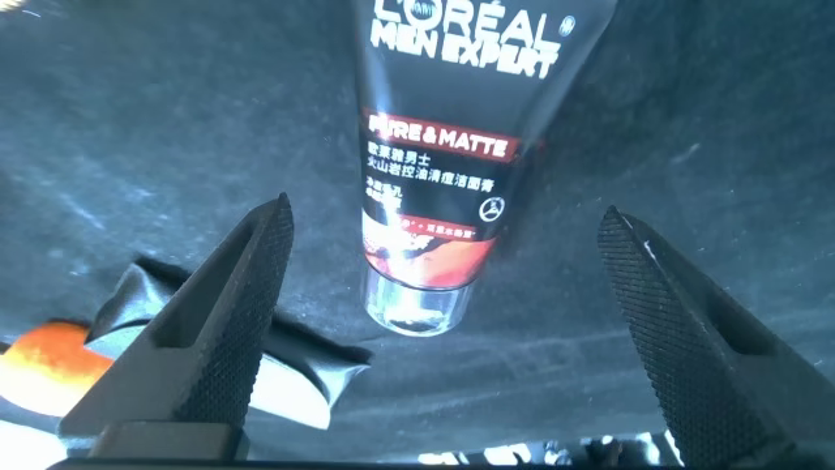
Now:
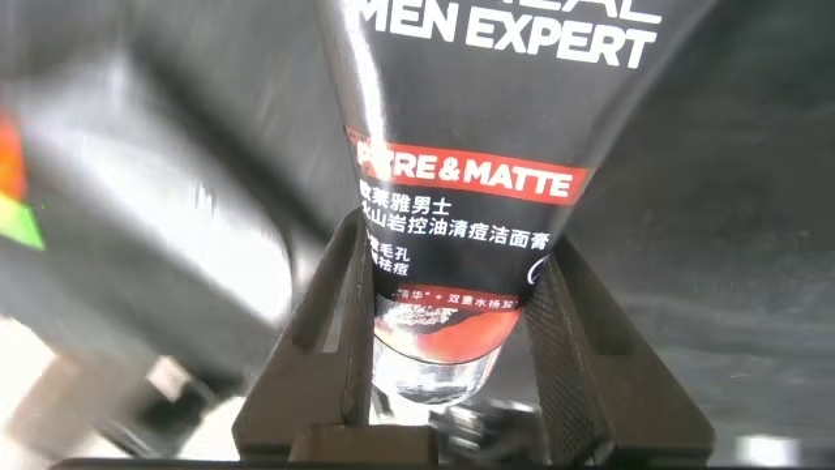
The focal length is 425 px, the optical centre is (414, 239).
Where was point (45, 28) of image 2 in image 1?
[105, 281]
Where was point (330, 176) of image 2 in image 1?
[317, 314]
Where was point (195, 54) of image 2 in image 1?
[193, 269]
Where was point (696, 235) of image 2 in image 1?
[608, 277]
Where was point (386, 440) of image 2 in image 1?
on the gripper
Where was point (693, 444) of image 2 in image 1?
on the gripper
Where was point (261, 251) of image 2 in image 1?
[289, 385]
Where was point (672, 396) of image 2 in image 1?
on the gripper
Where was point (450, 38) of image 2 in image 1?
moved
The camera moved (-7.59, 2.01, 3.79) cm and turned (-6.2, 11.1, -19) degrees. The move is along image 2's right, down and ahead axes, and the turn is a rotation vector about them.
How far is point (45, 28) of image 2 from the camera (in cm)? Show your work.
Match in image 1: (105, 281)
Lens distortion: small
Without the rotation = (105, 281) rotated by (6.2, -11.1, 19) degrees = (-34, 101)
Parallax in x = -34 - 45 = -79 px
Pixels from centre = -34 - 414 = -448 px
Depth = (focal length · move right - pixels from centre · move ahead) / parallax = (425 · (-7.59) - (-448) · 3.79) / (-79) = (-3225.75 - (-1697.92)) / (-79) = -1527.83 / (-79) = 19.3 cm
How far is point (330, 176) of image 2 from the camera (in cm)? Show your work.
Match in image 1: (317, 314)
Lens distortion: small
Without the rotation = (317, 314) rotated by (6.2, -11.1, 19) degrees = (215, 220)
Parallax in x = 215 - 330 = -115 px
Pixels from centre = 215 - 414 = -199 px
Depth = (focal length · move right - pixels from centre · move ahead) / parallax = (425 · (-7.59) - (-199) · 3.79) / (-115) = (-3225.75 - (-754.21)) / (-115) = -2471.54 / (-115) = 21.5 cm
